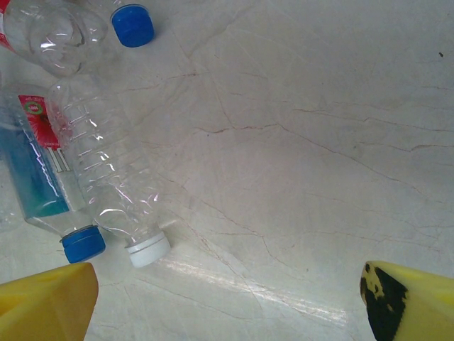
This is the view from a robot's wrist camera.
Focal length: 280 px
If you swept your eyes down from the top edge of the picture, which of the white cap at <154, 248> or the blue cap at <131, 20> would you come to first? the blue cap
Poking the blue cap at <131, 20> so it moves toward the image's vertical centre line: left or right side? left
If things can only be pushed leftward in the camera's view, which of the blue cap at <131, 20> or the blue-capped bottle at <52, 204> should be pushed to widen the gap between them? the blue-capped bottle
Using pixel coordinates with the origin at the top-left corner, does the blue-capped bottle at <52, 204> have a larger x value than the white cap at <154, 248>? no
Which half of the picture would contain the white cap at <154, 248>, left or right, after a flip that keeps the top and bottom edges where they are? right
